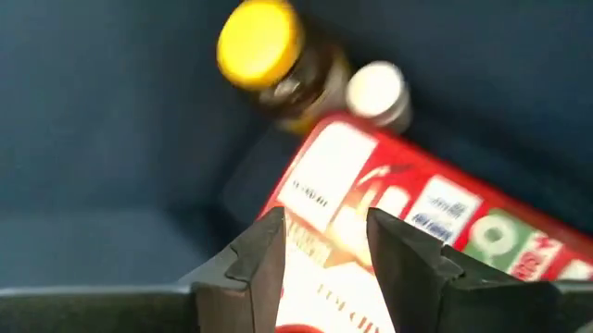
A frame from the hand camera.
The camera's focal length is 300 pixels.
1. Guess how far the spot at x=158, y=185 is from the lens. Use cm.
About 24.7 centimeters
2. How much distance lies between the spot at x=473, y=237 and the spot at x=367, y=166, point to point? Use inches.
About 2.7 inches
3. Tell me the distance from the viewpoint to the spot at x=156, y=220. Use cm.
About 24.8 centimeters
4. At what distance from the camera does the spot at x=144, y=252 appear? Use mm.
About 219 millimeters
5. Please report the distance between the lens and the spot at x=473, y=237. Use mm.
About 157 millimeters
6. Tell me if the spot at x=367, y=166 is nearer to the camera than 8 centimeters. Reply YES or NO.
NO
